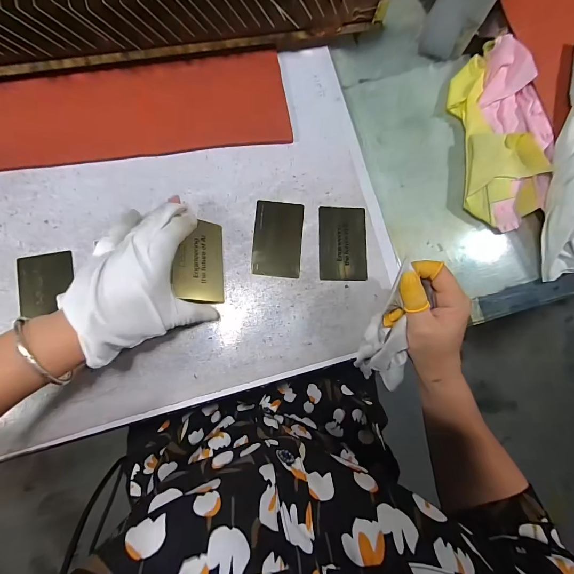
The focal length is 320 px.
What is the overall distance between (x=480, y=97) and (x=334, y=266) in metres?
0.293

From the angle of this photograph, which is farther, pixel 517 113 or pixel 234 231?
pixel 517 113

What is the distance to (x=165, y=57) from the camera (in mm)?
367

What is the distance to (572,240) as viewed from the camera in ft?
1.211

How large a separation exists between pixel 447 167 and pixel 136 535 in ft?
1.472

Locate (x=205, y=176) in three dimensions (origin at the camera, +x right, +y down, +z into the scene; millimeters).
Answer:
(-92, -124, 357)

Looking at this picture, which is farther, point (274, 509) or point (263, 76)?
point (263, 76)

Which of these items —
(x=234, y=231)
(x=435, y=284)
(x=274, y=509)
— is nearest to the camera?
(x=274, y=509)

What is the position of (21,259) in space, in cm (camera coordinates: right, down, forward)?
(-27.3, -2.8, 32.6)

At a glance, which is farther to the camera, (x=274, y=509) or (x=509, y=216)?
(x=509, y=216)

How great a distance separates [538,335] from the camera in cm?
141.8

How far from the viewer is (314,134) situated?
0.376 meters

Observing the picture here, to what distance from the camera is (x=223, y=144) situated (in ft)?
1.196

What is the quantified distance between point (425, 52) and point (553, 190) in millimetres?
236

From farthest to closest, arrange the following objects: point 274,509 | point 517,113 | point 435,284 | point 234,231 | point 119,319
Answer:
point 517,113 > point 234,231 > point 435,284 > point 119,319 > point 274,509

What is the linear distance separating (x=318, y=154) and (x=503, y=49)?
0.861 feet

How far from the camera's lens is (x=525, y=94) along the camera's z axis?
0.388 m

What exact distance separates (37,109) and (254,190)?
0.844 feet

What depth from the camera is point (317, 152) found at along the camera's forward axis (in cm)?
37.2

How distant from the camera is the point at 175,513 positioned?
165mm

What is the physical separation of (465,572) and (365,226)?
0.959 ft

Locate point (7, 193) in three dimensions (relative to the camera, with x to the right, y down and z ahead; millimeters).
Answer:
(-298, -99, 337)

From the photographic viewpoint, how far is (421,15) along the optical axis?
421 millimetres
